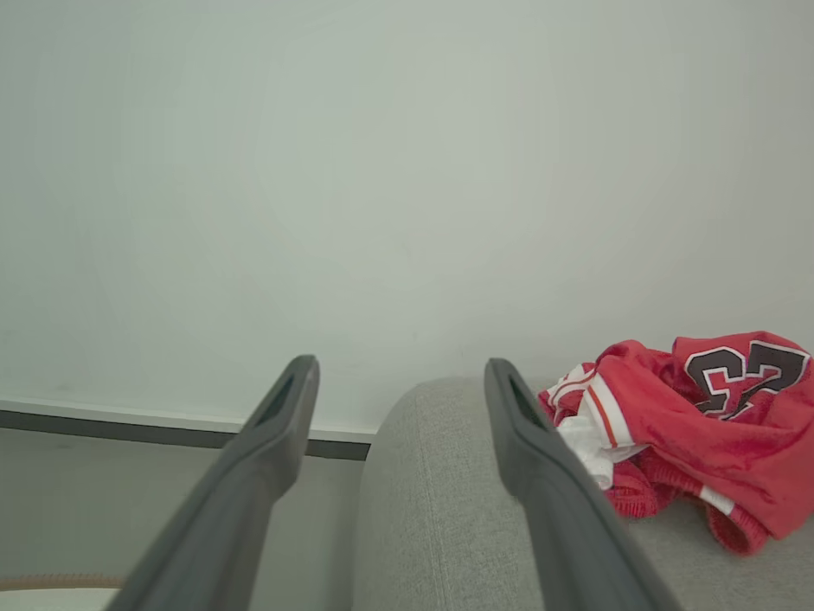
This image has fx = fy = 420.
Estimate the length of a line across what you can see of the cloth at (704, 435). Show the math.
Real size ≈ 16.3 cm
Endpoints: (664, 351), (760, 549)
Apparent size = √((760 - 664)² + (549 - 351)²) = 220 px
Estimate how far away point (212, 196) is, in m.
0.61
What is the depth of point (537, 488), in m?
0.08
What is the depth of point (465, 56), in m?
0.55
